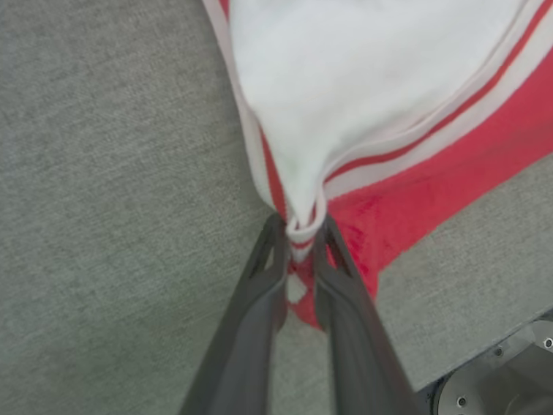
Query: How far does the camera sit from the point at 548,129 in meters? Round it. Tell me briefly.
Result: The point at 548,129 lies at roughly 0.12m from the camera.
Query: Give me the depth of the point at 72,49. Give it in meters. Round it. Tell me briefly.
Result: The point at 72,49 sits 0.10m from the camera.
Query: camera to the point at 437,41 distance pls
Give it in meters. Round it. Tell me briefly.
Result: The camera is separated from the point at 437,41 by 0.10m.
Query: Using depth, how far is the point at 339,52 from the point at 50,203 in meters? Round it. Tell me briefly.
Result: The straight-line distance between the point at 339,52 and the point at 50,203 is 0.09m.
